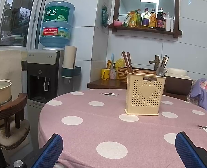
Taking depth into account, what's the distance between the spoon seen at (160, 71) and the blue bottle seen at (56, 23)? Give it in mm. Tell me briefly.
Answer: The distance is about 861 millimetres.
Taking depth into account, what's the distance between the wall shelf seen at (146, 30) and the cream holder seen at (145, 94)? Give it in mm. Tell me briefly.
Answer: The distance is about 1043 millimetres.
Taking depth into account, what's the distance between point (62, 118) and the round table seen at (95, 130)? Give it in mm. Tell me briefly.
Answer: The distance is about 130 millimetres.
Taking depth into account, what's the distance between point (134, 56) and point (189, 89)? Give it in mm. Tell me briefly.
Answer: The distance is about 713 millimetres.
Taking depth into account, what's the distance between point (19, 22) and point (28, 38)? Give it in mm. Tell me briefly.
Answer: The distance is about 180 millimetres.
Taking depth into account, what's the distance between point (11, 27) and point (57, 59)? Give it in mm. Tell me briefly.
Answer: The distance is about 543 millimetres.
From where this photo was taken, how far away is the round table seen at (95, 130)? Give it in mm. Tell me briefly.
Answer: Estimated at 383 millimetres.
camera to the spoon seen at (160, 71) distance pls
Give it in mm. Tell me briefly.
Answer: Maybe 527 millimetres.
